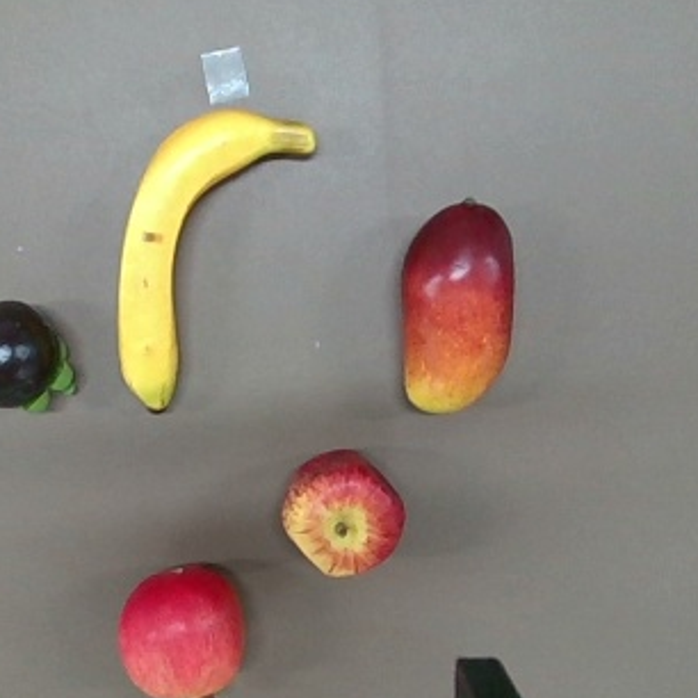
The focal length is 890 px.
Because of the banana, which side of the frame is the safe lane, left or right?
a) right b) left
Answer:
a)
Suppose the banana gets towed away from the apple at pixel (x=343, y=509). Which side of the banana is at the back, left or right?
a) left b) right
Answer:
b)
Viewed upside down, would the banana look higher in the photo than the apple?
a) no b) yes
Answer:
a)
